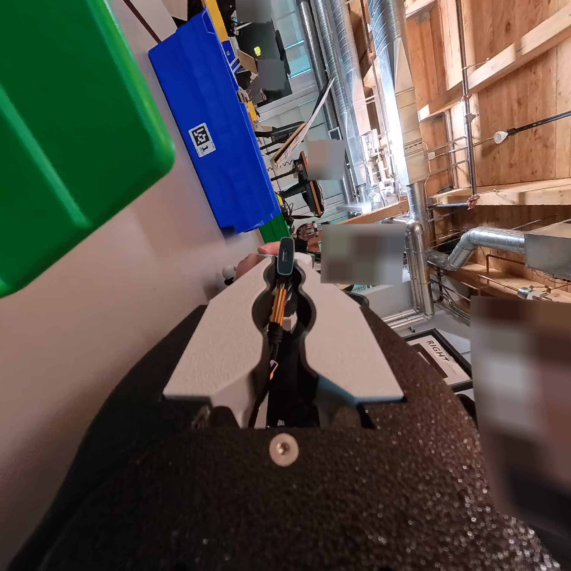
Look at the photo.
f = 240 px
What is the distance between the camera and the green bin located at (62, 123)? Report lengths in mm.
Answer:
48 millimetres
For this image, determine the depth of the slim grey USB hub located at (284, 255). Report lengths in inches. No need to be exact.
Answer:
5 inches
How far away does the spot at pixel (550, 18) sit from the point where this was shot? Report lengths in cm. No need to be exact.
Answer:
175 centimetres
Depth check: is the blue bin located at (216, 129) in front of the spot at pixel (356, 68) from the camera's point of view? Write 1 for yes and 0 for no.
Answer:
1
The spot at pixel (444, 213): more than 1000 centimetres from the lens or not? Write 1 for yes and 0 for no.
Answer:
0
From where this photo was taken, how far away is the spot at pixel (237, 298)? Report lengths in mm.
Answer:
100 millimetres
